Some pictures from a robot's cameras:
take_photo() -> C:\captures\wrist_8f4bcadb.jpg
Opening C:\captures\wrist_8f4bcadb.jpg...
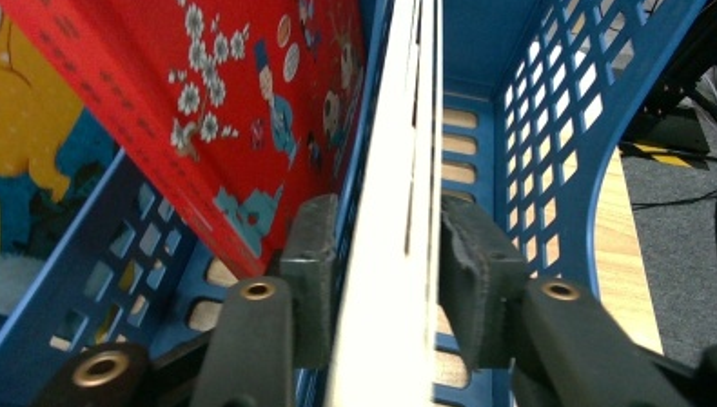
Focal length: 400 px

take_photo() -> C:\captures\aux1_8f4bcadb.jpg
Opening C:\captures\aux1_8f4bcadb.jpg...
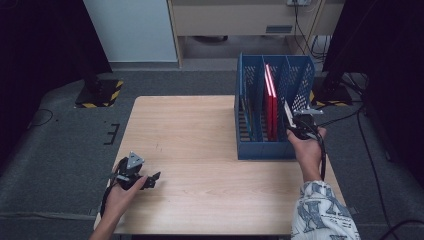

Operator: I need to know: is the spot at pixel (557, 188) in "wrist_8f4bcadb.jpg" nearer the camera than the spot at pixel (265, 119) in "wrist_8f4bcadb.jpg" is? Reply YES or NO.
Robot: NO
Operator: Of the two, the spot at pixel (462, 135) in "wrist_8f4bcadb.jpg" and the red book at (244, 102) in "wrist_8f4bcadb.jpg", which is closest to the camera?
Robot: the red book at (244, 102) in "wrist_8f4bcadb.jpg"
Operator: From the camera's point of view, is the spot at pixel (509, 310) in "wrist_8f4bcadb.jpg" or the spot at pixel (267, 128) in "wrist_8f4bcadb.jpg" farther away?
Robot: the spot at pixel (267, 128) in "wrist_8f4bcadb.jpg"
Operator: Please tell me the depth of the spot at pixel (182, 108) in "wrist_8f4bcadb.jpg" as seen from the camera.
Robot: 8.9 cm
